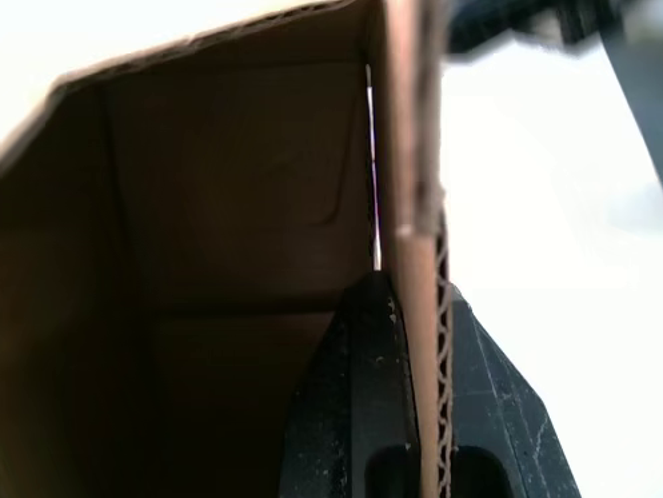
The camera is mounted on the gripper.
What depth would a depth sensor at the camera report for the point at column 323, row 381?
=> 2.5 inches
What depth would a depth sensor at the camera report for the point at column 358, row 307?
=> 2.9 inches
What depth would a depth sensor at the camera report for the point at column 3, row 338?
=> 3.7 inches
